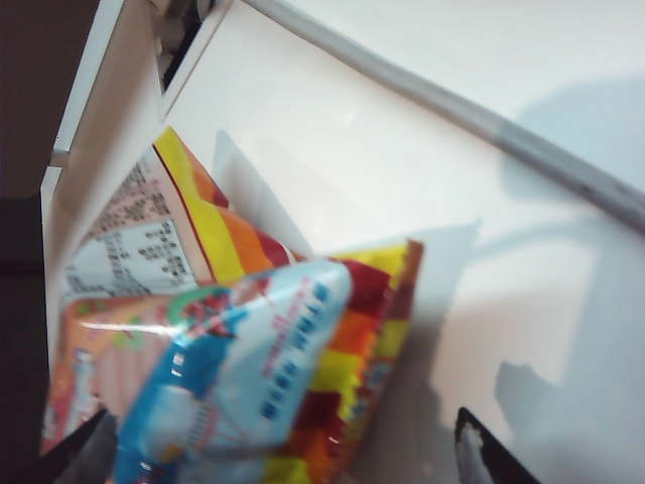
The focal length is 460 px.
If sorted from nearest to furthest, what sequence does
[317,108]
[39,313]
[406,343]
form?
[406,343]
[317,108]
[39,313]

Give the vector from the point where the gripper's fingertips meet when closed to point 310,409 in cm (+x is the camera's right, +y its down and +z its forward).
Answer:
(0.5, 0.3, 1.4)

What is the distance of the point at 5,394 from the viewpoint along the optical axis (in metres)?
2.35

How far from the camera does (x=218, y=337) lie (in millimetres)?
107

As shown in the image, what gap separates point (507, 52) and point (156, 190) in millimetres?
130

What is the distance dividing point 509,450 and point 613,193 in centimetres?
7.0

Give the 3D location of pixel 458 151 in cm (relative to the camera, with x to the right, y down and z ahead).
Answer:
(3.8, -2.6, 13.4)

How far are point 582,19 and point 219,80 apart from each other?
0.20 m

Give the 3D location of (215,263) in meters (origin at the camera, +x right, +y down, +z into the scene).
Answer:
(-0.040, 0.008, 0.160)

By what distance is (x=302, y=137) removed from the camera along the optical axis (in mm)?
194

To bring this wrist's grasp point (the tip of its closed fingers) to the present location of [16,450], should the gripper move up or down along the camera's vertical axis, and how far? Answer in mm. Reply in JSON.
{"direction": "down", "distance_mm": 1022}

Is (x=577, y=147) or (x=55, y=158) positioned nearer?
(x=577, y=147)

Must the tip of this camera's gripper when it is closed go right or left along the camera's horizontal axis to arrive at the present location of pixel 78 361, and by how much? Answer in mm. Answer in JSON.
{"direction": "left", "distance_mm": 57}

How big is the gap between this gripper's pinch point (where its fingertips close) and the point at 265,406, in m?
0.01

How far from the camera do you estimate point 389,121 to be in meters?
0.16

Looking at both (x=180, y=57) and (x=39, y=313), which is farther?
(x=39, y=313)

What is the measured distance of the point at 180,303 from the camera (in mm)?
115

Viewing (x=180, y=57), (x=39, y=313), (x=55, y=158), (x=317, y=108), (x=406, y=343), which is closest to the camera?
(x=406, y=343)

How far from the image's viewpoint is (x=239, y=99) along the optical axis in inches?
9.43

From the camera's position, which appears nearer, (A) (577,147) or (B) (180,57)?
(A) (577,147)

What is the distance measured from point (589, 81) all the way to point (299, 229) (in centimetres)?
11.9

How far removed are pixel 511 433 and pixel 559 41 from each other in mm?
99

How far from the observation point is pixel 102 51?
1.509ft

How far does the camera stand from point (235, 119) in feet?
0.79

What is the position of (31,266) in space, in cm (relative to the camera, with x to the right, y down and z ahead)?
(-168.6, 14.9, 261.7)

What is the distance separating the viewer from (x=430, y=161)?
5.59 inches

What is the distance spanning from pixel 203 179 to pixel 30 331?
9.372ft
